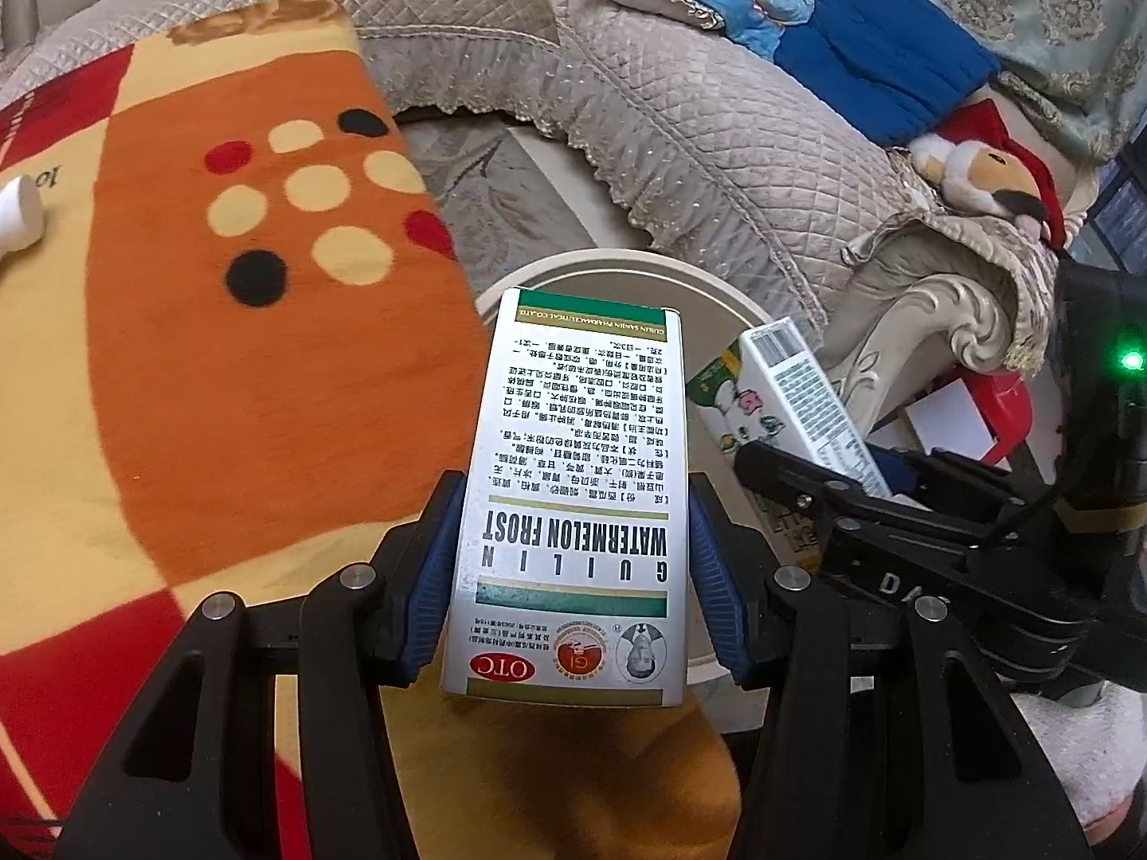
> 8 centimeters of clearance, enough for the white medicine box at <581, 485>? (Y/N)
Y.
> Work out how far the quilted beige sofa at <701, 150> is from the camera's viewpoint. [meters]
0.70
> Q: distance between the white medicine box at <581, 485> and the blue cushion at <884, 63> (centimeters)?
107
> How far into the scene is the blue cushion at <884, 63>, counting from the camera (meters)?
0.70
